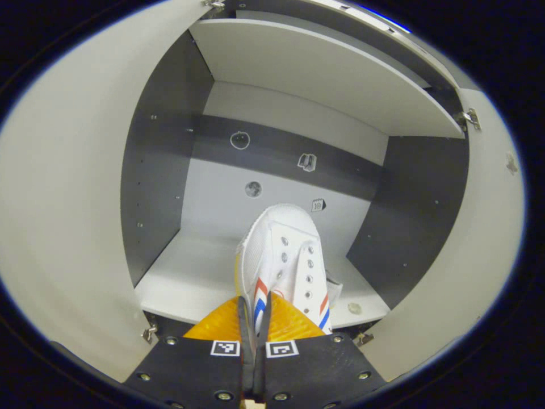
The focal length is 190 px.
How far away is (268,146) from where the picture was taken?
1.142ft

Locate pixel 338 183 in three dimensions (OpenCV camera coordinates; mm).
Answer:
(152, -54, 398)

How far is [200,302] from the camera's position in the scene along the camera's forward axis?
210mm

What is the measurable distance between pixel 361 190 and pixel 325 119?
21.3 cm

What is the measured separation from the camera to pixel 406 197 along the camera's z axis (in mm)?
299

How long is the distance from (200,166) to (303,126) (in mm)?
232

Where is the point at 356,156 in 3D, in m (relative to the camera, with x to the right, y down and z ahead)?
(0.203, -0.129, 0.388)

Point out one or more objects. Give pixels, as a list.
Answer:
- white shoe [284, 258]

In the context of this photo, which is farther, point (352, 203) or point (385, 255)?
point (352, 203)

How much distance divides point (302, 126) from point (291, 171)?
0.11m

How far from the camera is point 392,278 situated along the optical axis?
11.22 inches

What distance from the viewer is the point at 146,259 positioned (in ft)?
0.75

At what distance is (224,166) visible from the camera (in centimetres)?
34.6

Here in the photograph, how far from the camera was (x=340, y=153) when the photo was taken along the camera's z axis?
38.0cm

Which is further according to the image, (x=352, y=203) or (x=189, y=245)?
(x=352, y=203)

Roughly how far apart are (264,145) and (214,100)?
15.0 cm

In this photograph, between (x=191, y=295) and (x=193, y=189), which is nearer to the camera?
(x=191, y=295)

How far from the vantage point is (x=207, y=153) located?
0.33 metres
